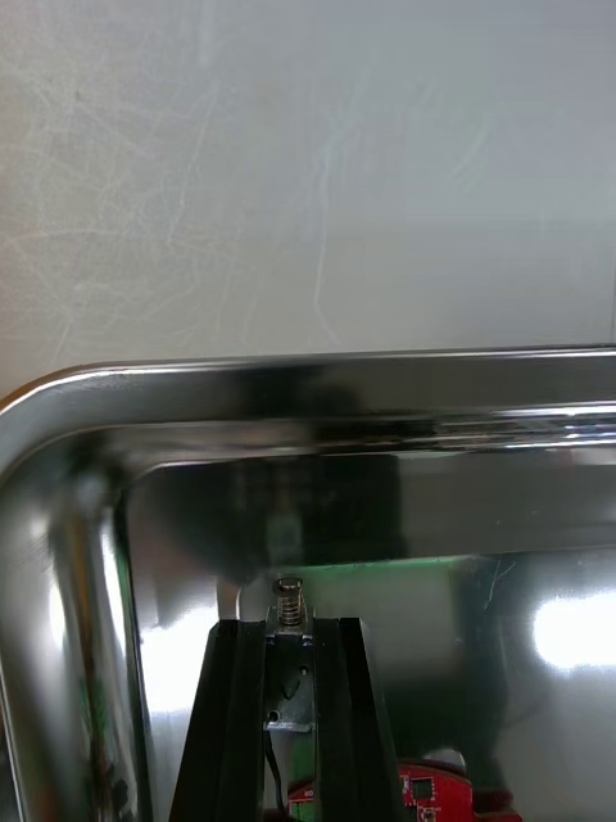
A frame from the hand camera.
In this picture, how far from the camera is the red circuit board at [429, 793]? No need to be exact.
145 millimeters
